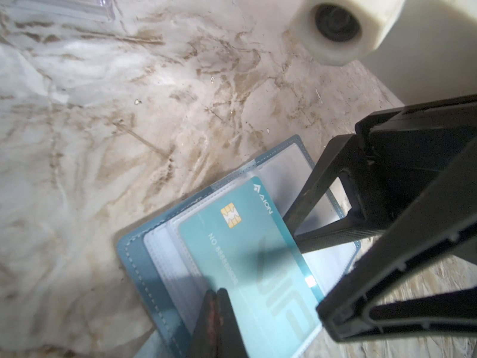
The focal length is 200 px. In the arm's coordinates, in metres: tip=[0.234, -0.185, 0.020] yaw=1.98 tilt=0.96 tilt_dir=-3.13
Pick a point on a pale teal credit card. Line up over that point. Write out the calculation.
Pale teal credit card: at (238, 239)
Where the gripper would land: (205, 297)
Gap right in the picture ≈ 0.011 m
Gap up in the picture ≈ 0.026 m
Picture right, in the arm's axes = (cos(yaw), sin(yaw)) = (cos(1.98), sin(1.98)) = (-0.398, 0.917)
Picture up, in the arm's axes = (-sin(yaw), cos(yaw)) = (-0.917, -0.398)
Move = gap right × picture right + gap up × picture up = 0.011 × (-0.398, 0.917) + 0.026 × (-0.917, -0.398) = (-0.028, 0.000) m
Target = tip + move = (0.234, -0.185) + (-0.028, 0.000) = (0.206, -0.185) m
Distance to move = √((-0.028)² + 0.000²) = 0.028 m
Already lined up (within 0.02 m)? 0.028 ≥ 0.02, so no
